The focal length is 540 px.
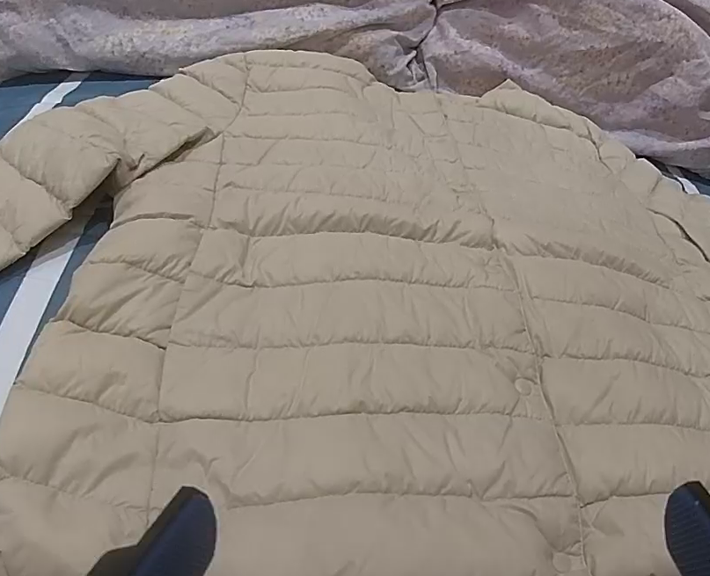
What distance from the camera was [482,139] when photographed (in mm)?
516

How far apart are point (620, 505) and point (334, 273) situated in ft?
0.68

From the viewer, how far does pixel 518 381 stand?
28.3 cm

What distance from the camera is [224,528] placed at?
8.01 inches

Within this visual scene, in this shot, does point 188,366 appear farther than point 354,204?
No

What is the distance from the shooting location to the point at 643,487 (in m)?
0.24

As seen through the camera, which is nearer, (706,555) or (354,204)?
(706,555)

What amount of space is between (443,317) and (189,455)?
16.0 cm

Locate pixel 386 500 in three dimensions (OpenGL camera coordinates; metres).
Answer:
(0.012, -0.088, -0.214)

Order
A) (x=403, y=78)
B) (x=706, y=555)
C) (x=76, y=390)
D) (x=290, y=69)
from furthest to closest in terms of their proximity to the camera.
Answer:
(x=403, y=78) > (x=290, y=69) > (x=76, y=390) > (x=706, y=555)

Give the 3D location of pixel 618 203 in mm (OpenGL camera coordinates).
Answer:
(254, 88, -483)

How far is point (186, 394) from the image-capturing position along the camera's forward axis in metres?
0.25

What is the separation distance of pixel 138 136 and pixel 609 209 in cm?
41.5

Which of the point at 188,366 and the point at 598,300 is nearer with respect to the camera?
the point at 188,366

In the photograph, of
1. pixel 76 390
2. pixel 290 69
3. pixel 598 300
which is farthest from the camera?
pixel 290 69

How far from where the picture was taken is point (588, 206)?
46.0 centimetres

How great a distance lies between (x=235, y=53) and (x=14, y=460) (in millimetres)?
488

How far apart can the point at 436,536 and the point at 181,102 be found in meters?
0.43

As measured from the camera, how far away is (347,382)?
0.27m

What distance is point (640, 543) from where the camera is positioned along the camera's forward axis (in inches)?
8.44

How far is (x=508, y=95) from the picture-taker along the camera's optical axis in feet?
1.90

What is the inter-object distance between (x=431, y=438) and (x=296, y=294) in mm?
117

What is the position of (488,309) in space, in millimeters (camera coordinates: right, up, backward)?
(80, -13, -318)
